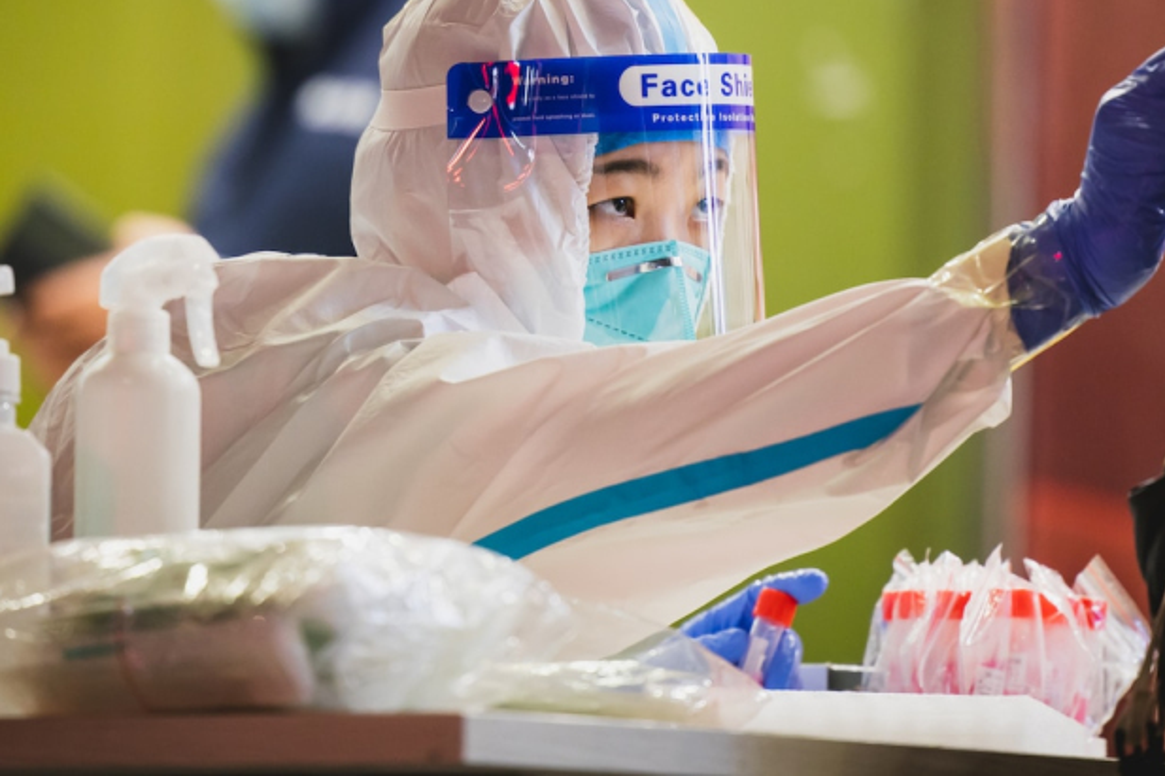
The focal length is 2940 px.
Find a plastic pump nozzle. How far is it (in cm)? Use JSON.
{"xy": [157, 287], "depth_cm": 187.5}
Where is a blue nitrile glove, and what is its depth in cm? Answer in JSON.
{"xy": [737, 624], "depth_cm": 236.2}
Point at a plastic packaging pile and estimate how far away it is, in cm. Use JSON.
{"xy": [1005, 633], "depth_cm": 226.5}
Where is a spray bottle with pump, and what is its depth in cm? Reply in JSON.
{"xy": [146, 393], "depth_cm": 184.8}
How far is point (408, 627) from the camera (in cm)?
165.5
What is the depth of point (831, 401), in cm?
212.1
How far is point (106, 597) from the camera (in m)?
1.678
